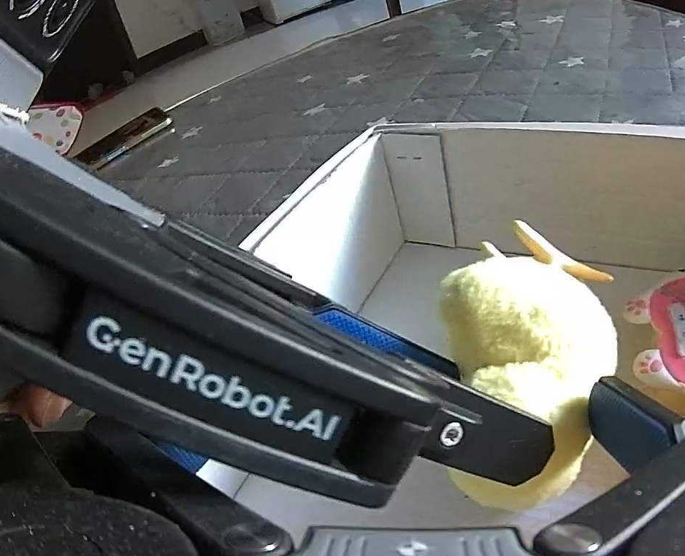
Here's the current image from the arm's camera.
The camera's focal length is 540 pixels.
Question: More than 0.062 m between the camera and the spot at (x=377, y=473)?
[1] No
[2] Yes
Answer: 2

Question: How far is the spot at (x=41, y=122) from me, looking through this camera?
[1] 4.539 m
[2] 1.342 m
[3] 2.014 m
[4] 3.024 m
Answer: 4

Question: How far from the camera would you say the spot at (x=213, y=331) is?
[1] 0.113 m
[2] 0.041 m
[3] 0.068 m
[4] 0.186 m
Answer: 3

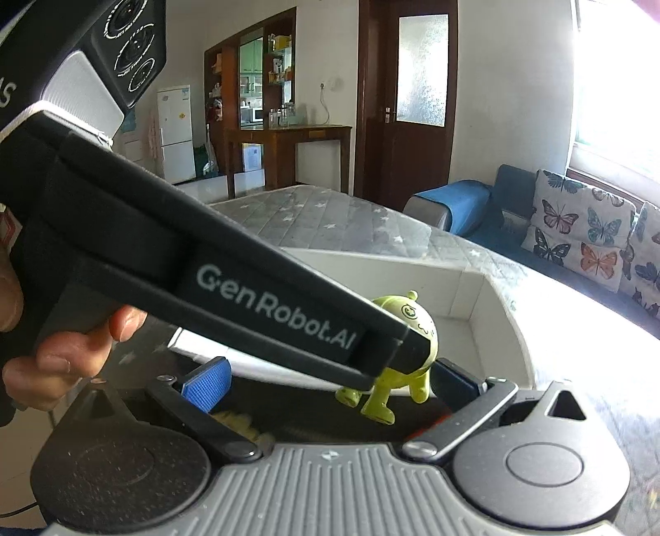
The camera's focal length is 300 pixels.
Question: More than 0.03 m between the camera and the spot at (x=273, y=473)?
[1] Yes
[2] No
Answer: 1

Question: How far is the spot at (x=555, y=303) from me, looking through this camera?
[1] 0.586 m
[2] 0.248 m
[3] 0.162 m
[4] 0.381 m
Answer: 4

Question: How far from the camera would you say the spot at (x=423, y=62) is?
[1] 1.941 m
[2] 3.512 m
Answer: 1

